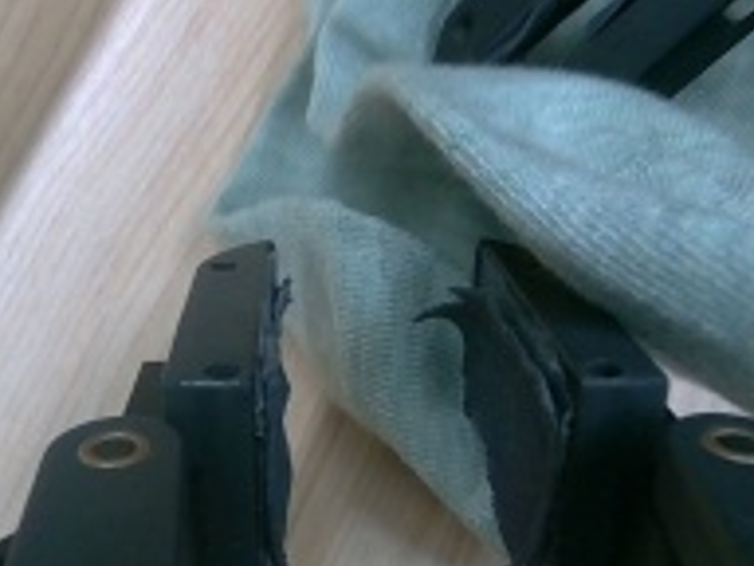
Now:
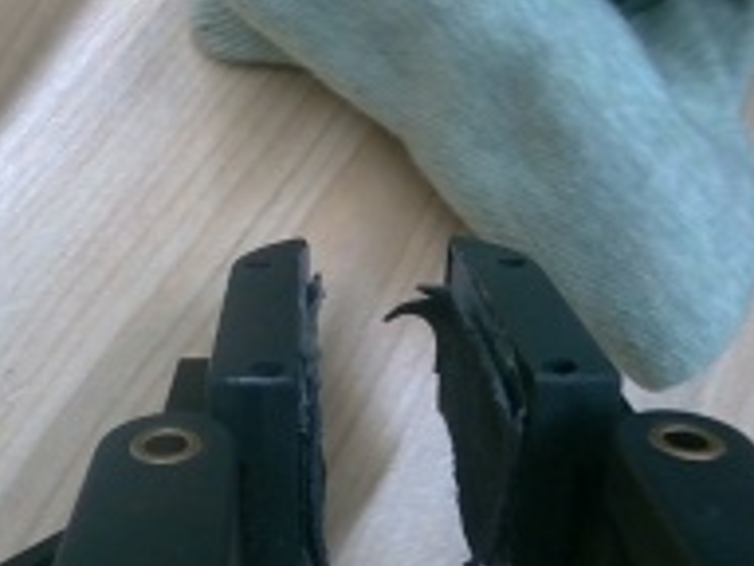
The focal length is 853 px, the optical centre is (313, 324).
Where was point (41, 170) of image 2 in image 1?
[110, 120]
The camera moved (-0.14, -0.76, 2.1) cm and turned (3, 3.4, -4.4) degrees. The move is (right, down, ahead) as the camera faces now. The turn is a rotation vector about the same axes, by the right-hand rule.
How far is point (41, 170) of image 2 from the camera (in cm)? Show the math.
In image 1: (110, 120)
Lens distortion: small
With the camera's turn undone = (110, 120) rotated by (-3, -3.4, 4.4) degrees = (73, 147)
Parallax in x = 73 - 41 = 32 px
Pixels from centre = 73 - 313 = -240 px
Depth = (focal length × move right - pixels from centre × move ahead) / parallax = (853 × (-0.14) - (-240) × 2.1) / 32 = (-119.42 - (-504)) / 32 = 384.58 / 32 = 12.0 cm
